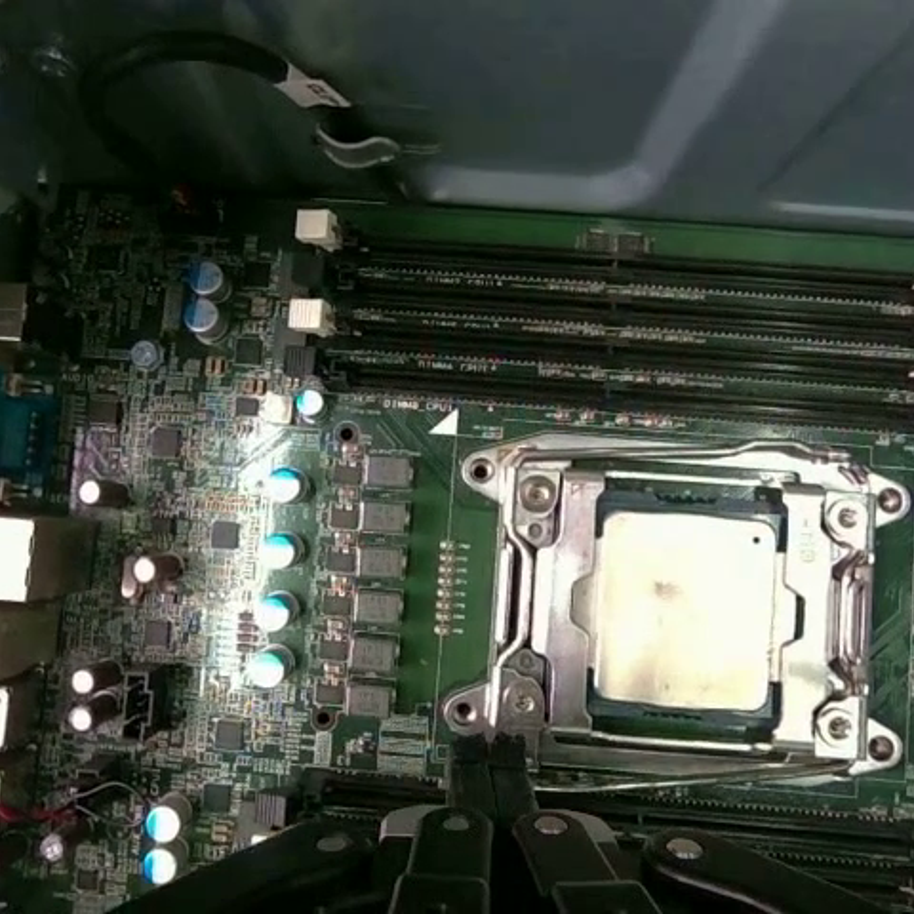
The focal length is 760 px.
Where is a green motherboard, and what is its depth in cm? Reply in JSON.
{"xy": [172, 414], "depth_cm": 18.1}
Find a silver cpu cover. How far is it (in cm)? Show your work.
Pixel: (682, 617)
Opposite edges: (495, 606), (868, 618)
Apparent size = sqrt((868 - 495)**2 + (618 - 606)**2) = 373 px
Physical size ~ 8.2 cm
Depth = focal length * physical size / apparent size = 760 * 8.2 / 373 = 16.7 cm
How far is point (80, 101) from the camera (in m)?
0.134
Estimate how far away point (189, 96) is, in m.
0.143
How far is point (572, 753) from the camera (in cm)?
17.0
